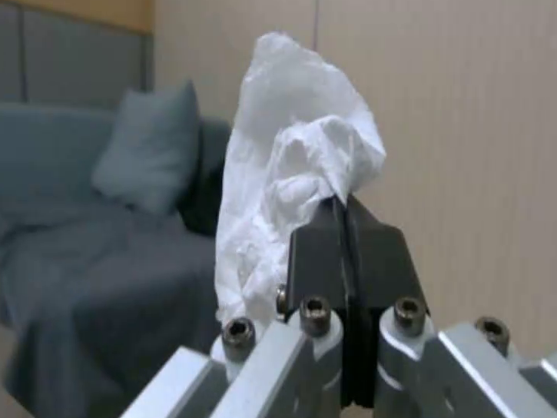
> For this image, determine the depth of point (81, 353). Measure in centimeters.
70.5 cm
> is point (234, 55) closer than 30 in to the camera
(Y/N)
N
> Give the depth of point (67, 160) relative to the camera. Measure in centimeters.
176.2 cm
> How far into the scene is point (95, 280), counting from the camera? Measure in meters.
0.768 m
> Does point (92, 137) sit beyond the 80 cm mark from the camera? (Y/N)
Y
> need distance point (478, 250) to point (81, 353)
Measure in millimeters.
824 mm
